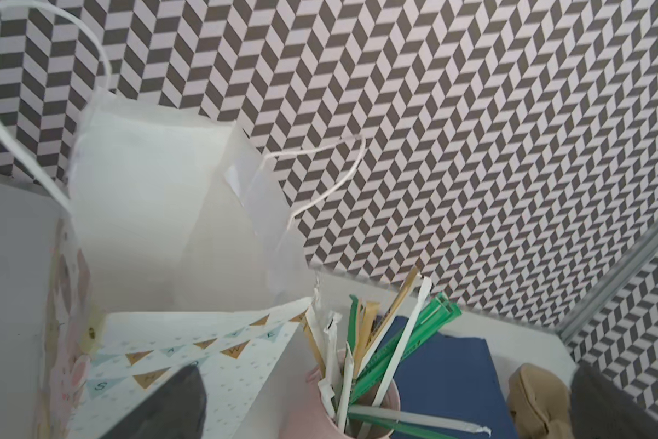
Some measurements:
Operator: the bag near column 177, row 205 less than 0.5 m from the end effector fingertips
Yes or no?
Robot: yes
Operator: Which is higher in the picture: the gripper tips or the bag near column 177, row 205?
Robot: the bag near column 177, row 205
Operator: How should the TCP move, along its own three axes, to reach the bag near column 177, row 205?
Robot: 0.202 m left / 0.118 m down / 0.262 m forward
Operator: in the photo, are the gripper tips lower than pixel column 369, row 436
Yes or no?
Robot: no
